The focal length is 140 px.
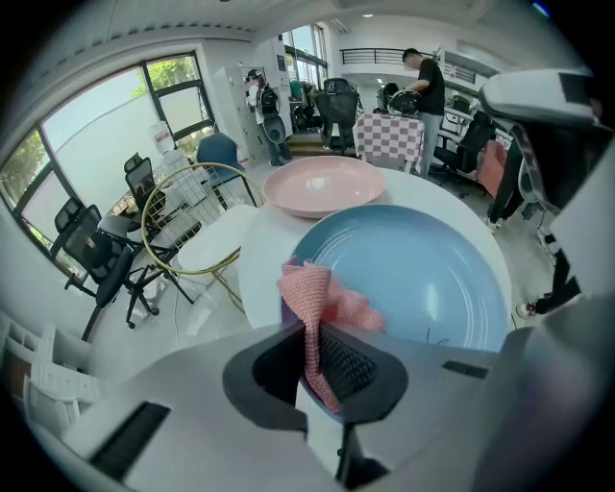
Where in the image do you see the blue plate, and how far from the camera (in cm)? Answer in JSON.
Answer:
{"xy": [431, 279], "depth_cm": 15.5}

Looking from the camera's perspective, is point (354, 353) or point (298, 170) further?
point (298, 170)

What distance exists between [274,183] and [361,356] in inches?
13.66

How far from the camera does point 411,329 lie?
0.130 meters

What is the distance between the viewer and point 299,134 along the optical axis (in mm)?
2846

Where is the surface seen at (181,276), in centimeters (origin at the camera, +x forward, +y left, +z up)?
(109.8, 120.4, -26.4)

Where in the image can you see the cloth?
(321, 303)

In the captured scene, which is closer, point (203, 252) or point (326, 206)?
point (326, 206)

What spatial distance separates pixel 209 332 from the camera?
2.562 ft

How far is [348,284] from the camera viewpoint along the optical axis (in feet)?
0.572

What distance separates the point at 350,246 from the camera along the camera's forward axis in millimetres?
200

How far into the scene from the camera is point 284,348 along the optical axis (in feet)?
0.232

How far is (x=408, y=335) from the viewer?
0.415ft

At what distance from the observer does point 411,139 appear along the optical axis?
103.7 centimetres

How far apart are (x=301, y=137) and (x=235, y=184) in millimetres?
1729

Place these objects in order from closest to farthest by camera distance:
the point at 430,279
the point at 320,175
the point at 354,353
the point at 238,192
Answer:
the point at 354,353
the point at 430,279
the point at 320,175
the point at 238,192

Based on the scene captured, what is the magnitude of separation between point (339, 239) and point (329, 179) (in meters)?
0.202

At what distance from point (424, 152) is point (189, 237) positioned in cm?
221.1

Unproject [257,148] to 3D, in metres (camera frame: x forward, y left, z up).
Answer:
(2.248, 0.941, 1.807)
